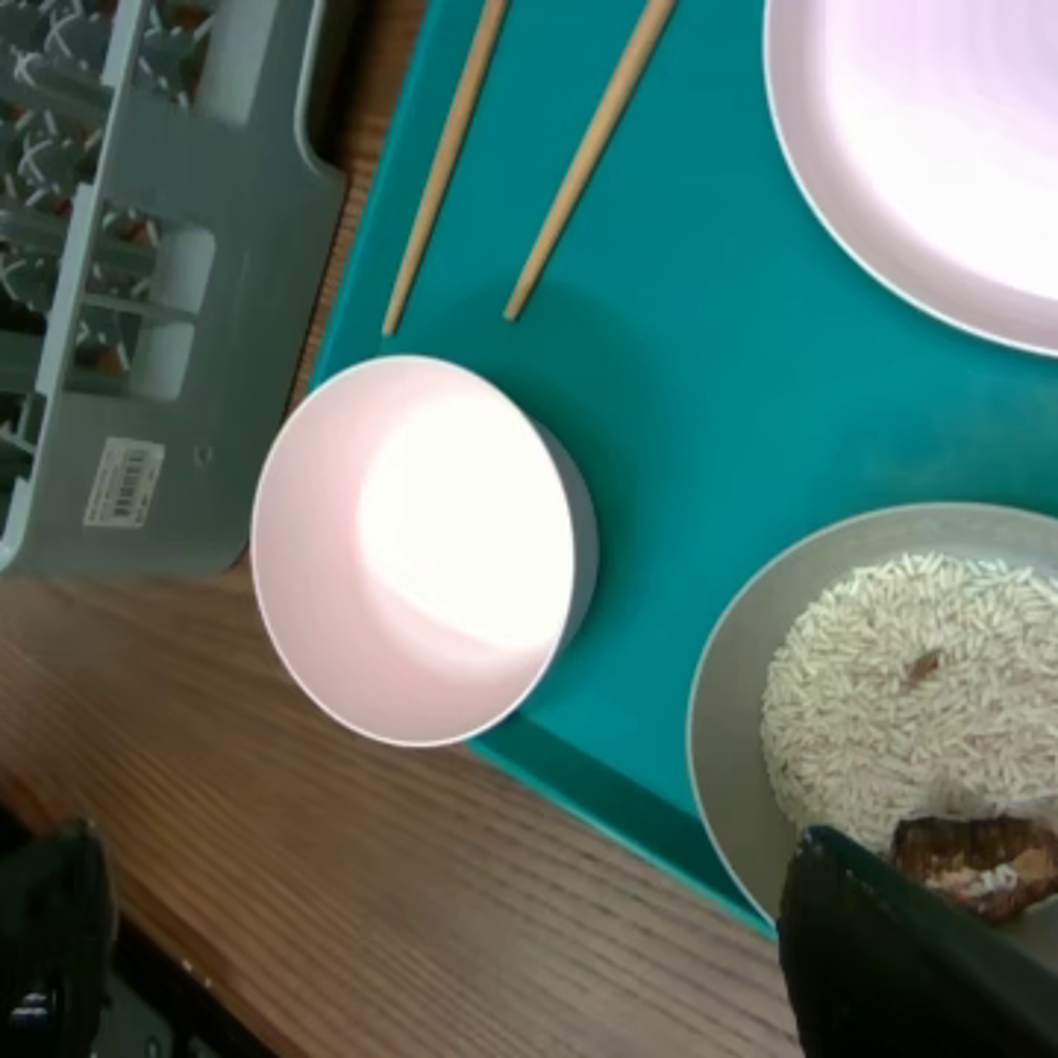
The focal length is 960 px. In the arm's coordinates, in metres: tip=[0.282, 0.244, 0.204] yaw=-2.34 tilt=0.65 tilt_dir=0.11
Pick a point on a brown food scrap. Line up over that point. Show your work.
Brown food scrap: at (988, 862)
Where the gripper would land: (804, 631)
Gap right in the picture ≈ 0.047 m
Gap up in the picture ≈ -0.049 m
Picture right, in the arm's axes = (cos(yaw), sin(yaw)) = (cos(-2.34), sin(-2.34)) = (-0.696, -0.718)
Picture up, in the arm's axes = (-sin(yaw), cos(yaw)) = (0.718, -0.696)
Move = gap right × picture right + gap up × picture up = 0.047 × (-0.696, -0.718) + (-0.049) × (0.718, -0.696) = (-0.068, 0.000) m
Goal = tip + move = (0.282, 0.244) + (-0.068, 0.000) = (0.214, 0.244) m
Length of the move = √((-0.068)² + 0.000²) = 0.068 m
Lined up to begin with (within 0.02 m)? 0.068 ≥ 0.02, so no
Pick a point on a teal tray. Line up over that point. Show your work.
Teal tray: at (765, 407)
Where the gripper would land: (804, 631)
Gap right in the picture ≈ -0.014 m
Gap up in the picture ≈ 0.065 m
Picture right, in the arm's axes = (cos(yaw), sin(yaw)) = (cos(-2.34), sin(-2.34)) = (-0.696, -0.718)
Picture up, in the arm's axes = (-sin(yaw), cos(yaw)) = (0.718, -0.696)
Move = gap right × picture right + gap up × picture up = -0.014 × (-0.696, -0.718) + 0.065 × (0.718, -0.696) = (0.056, -0.035) m
Goal = tip + move = (0.282, 0.244) + (0.056, -0.035) = (0.338, 0.209) m
Length of the move = √(0.056² + (-0.035)²) = 0.066 m
Lined up to begin with (within 0.02 m)? 0.066 ≥ 0.02, so no
